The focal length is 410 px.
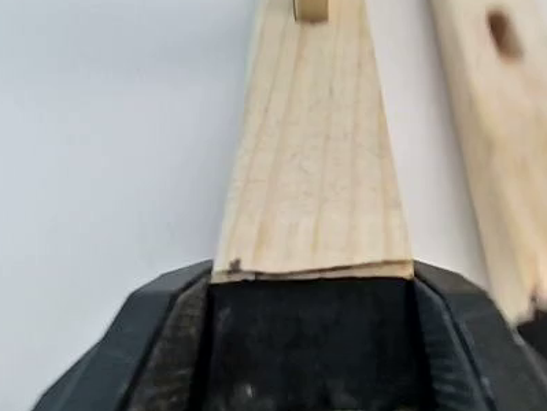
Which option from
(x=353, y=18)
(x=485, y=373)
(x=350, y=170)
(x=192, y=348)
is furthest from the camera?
(x=353, y=18)

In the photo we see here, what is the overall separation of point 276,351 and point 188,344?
0.051ft

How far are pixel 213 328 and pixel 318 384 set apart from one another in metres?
0.022

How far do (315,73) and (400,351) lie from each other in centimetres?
8.3

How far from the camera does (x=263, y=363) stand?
7.3 cm

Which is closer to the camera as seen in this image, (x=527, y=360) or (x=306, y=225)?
(x=527, y=360)

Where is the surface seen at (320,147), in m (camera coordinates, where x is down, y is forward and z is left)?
(-0.015, 0.105, -0.012)

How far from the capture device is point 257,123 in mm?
112

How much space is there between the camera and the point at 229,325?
7.7 centimetres

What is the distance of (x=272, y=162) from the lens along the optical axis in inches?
4.07

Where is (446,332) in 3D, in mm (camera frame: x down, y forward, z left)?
(20, 63, -27)

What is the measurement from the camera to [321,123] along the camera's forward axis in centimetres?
11.0

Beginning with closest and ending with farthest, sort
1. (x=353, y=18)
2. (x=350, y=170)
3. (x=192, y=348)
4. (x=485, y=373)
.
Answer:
1. (x=485, y=373)
2. (x=192, y=348)
3. (x=350, y=170)
4. (x=353, y=18)

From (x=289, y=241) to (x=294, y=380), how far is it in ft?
0.092

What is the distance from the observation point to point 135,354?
0.196 ft

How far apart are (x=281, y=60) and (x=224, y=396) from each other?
95 millimetres

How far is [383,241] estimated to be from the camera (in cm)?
8.4

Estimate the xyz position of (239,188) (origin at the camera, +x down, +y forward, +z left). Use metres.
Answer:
(-0.004, 0.100, 0.008)

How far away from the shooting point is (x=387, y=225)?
87 millimetres

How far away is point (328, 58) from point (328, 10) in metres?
0.025

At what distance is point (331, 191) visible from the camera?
0.312ft

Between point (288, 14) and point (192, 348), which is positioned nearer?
point (192, 348)
